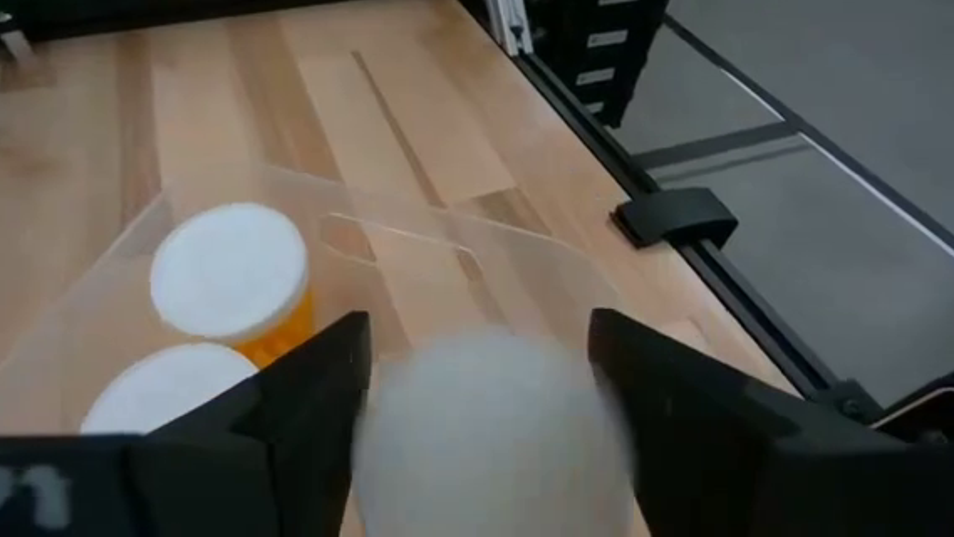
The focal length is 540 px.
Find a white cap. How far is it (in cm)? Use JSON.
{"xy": [228, 276], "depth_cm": 15.1}
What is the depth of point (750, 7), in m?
2.398
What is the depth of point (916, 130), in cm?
183.4
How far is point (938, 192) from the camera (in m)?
1.626
